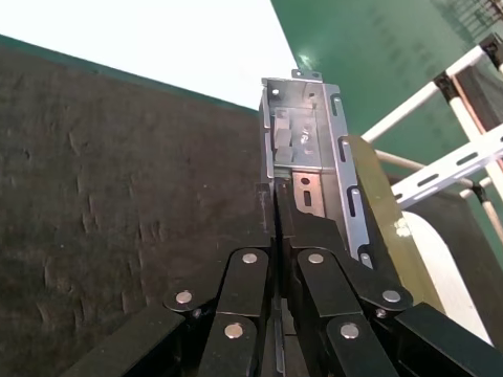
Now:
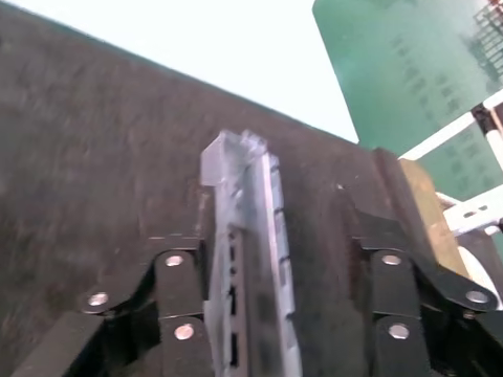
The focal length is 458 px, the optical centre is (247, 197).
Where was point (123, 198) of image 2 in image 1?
[66, 198]
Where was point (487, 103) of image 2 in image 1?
[450, 71]
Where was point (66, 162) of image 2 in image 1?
[10, 170]
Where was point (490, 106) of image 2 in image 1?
[452, 74]
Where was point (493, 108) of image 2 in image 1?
[454, 76]
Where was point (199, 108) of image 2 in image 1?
[139, 107]
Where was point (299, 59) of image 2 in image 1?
[255, 43]
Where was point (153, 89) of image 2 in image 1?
[93, 93]
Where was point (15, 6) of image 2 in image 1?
out of view
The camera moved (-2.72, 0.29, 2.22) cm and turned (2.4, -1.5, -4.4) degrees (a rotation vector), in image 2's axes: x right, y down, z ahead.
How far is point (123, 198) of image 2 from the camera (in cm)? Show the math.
Match in image 1: (66, 198)
Lens distortion: small
With the camera's turn undone = (66, 198) rotated by (-2.4, 1.5, 4.4) degrees = (79, 204)
Shift in x = 79 - 123 = -44 px
Pixels from centre = 79 - 247 = -168 px
Depth = (focal length * move right - pixels from centre * move ahead) / shift = (458 * (-2.72) - (-168) * 2.22) / (-44) = (-1245.76 - (-372.96)) / (-44) = -872.8 / (-44) = 19.8 cm
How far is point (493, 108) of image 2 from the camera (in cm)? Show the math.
Match in image 1: (454, 76)
Lens distortion: small
With the camera's turn undone = (454, 76) rotated by (-2.4, 1.5, 4.4) degrees = (475, 112)
Shift in x = 475 - 493 = -18 px
Pixels from centre = 475 - 247 = 228 px
Depth = (focal length * move right - pixels from centre * move ahead) / shift = (458 * (-2.72) - 228 * 2.22) / (-18) = (-1245.76 - 506.16) / (-18) = -1751.92 / (-18) = 97.3 cm
